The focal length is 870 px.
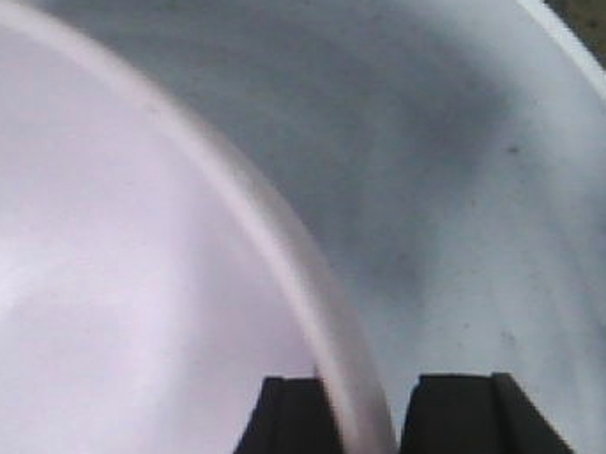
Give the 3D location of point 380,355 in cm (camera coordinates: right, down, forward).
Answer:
(1.4, 2.3, 15.6)

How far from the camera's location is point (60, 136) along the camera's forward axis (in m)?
0.145

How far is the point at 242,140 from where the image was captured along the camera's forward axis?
0.170 meters

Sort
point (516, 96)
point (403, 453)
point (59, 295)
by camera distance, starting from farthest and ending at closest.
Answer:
point (59, 295)
point (516, 96)
point (403, 453)

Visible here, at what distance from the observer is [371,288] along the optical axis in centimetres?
15.8

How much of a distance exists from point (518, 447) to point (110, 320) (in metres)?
0.091

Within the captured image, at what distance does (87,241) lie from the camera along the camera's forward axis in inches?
6.32

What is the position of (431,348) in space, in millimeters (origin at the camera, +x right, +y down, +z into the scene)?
(23, 22, 156)

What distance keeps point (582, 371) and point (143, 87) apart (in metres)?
0.087

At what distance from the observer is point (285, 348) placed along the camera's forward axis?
143 millimetres

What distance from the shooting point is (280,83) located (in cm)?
16.4

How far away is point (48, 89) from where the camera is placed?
0.435 feet

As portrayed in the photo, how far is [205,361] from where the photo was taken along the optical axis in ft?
0.514

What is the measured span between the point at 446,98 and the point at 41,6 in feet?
0.259

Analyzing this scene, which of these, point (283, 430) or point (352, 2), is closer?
point (283, 430)

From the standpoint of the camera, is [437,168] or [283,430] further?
[437,168]

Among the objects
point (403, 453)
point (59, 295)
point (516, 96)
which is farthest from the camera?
point (59, 295)

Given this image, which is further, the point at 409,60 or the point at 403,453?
the point at 409,60

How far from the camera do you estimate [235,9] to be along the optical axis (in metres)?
0.163

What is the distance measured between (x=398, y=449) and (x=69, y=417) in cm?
8.9

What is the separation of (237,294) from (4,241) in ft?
0.158

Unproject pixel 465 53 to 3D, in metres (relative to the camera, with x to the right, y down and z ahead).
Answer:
(0.027, -0.029, 0.144)

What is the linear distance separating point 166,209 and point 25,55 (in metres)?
0.035
